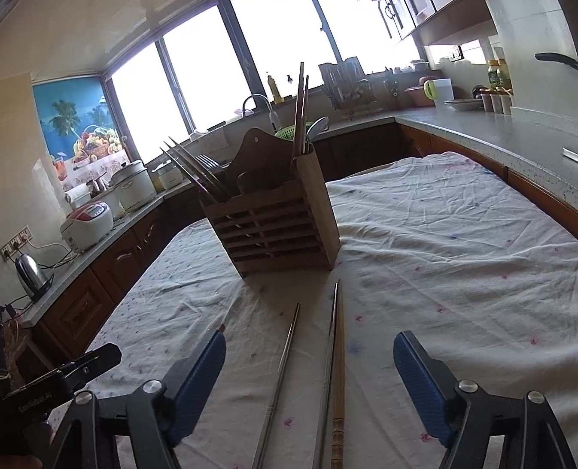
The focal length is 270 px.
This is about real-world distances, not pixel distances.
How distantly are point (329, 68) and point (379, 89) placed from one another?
338 mm

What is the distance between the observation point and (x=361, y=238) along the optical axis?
33.3 cm

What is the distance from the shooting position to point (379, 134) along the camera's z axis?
3.759 ft

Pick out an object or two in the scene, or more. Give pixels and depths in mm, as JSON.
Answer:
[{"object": "slatted wooden utensil holder", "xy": [276, 229], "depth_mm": 299}]

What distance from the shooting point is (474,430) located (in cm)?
3.9

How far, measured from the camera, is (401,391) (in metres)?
0.14

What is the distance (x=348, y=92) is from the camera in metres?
1.41

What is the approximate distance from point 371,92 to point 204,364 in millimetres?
1659

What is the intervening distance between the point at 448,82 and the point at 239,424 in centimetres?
138.5

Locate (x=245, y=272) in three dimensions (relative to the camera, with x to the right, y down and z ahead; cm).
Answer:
(-6.0, 5.2, 35.7)

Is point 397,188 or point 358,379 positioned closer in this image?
point 358,379

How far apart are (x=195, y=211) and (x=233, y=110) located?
926mm

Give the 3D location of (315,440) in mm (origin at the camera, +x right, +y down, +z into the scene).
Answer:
(15, 132, 132)

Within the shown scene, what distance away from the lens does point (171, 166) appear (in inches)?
62.83

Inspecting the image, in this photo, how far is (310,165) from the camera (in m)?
0.28

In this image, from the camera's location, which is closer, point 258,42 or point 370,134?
point 370,134

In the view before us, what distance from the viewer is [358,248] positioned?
314mm

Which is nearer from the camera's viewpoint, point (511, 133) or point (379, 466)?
point (379, 466)
